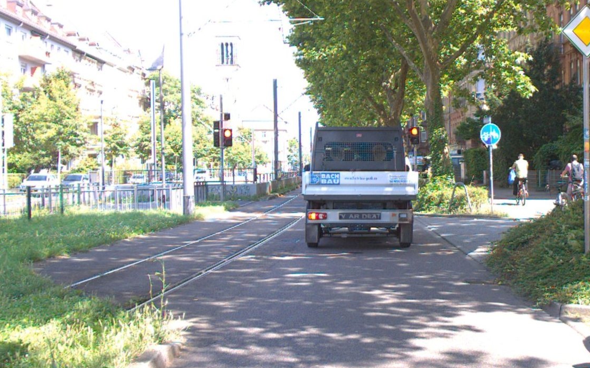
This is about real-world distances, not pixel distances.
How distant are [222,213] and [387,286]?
18.9 metres

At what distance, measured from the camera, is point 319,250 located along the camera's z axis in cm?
1570

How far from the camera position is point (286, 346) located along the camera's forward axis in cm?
727

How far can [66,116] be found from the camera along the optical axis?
68230 mm

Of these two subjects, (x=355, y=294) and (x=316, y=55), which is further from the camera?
(x=316, y=55)

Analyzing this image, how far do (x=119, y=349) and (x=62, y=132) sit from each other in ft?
208

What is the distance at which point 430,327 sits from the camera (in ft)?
26.4

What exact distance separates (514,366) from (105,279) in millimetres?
7197

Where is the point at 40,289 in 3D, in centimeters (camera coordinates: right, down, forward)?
(-307, 122, 1077)

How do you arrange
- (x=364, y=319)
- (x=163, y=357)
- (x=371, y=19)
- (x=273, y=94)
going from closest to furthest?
(x=163, y=357) < (x=364, y=319) < (x=371, y=19) < (x=273, y=94)

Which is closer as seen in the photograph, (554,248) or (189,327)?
(189,327)

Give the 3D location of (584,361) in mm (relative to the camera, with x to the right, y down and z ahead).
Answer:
(2270, 1338, 6538)

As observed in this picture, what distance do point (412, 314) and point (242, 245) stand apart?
8.44 metres

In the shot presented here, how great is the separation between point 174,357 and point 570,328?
3.59 metres

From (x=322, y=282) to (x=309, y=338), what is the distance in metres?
3.76

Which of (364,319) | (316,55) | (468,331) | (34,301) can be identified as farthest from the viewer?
(316,55)

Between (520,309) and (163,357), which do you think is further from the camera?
(520,309)

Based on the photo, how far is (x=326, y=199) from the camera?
1503cm

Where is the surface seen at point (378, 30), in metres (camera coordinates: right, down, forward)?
(3.97, -6.96, 40.20)

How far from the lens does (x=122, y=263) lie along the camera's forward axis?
1428 centimetres

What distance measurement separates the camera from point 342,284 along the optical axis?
11.1 meters

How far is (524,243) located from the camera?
11.5m

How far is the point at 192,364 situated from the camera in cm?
673
